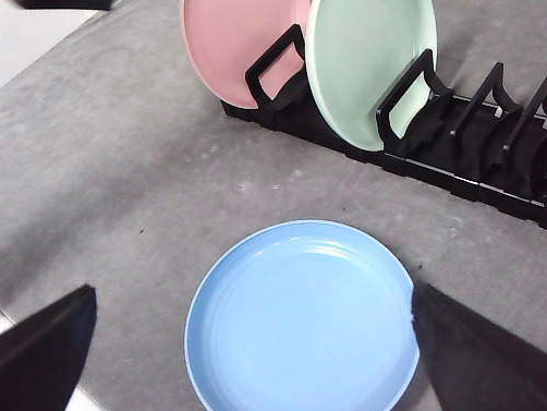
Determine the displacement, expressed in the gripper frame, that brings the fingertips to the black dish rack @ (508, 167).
0.24 metres right, 0.08 metres down, 0.33 metres forward.
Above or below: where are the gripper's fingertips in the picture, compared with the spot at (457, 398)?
Above.
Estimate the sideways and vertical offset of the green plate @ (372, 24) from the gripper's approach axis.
0.12 metres right, 0.04 metres up.
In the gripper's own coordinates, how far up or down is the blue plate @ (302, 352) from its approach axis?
0.21 metres down.
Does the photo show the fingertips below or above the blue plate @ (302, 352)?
Above.
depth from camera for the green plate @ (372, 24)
0.50 metres.
